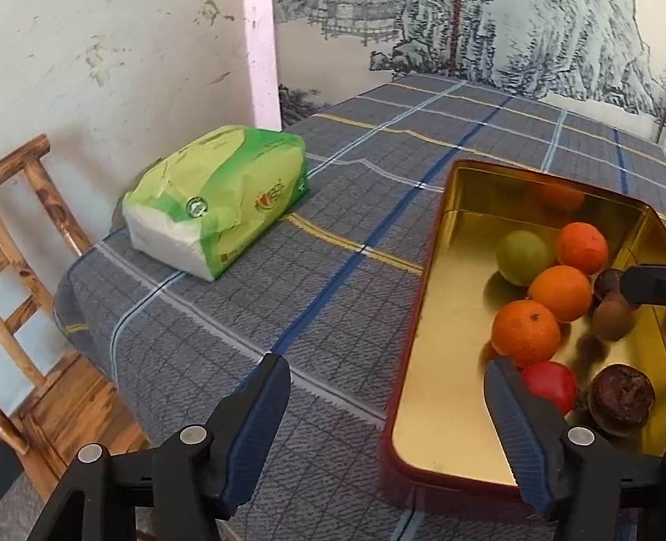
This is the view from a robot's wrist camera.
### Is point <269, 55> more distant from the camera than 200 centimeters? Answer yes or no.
No

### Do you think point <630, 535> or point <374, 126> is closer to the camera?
Point <630, 535>

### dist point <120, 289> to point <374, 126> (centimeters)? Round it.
35 centimeters

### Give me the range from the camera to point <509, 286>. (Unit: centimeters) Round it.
24 centimeters

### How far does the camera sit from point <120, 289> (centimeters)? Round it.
25 centimeters

